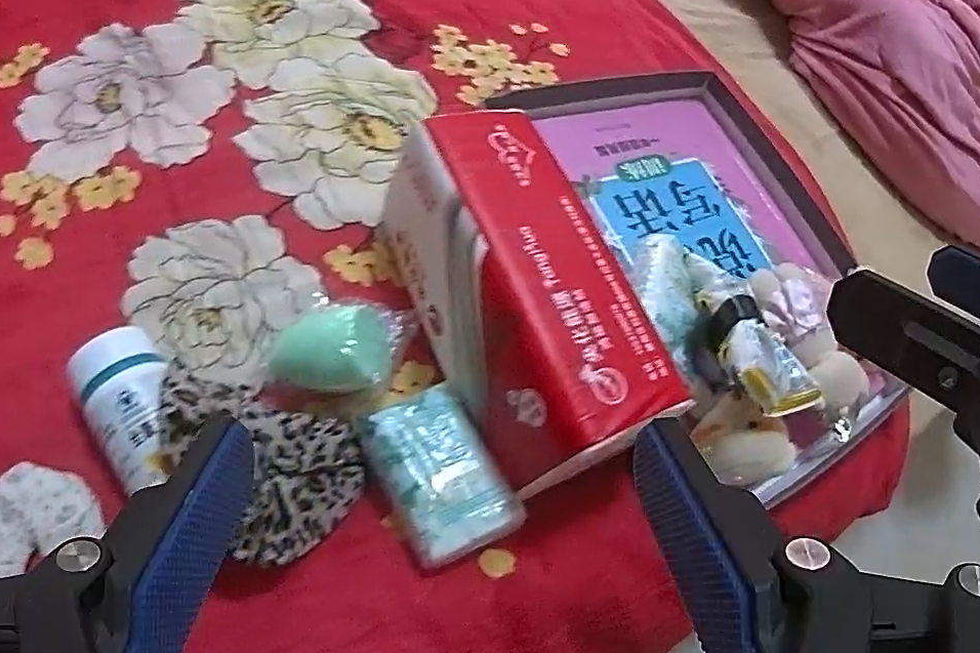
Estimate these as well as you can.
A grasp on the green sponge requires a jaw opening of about 5.7 cm.
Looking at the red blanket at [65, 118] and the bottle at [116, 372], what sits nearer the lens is the bottle.
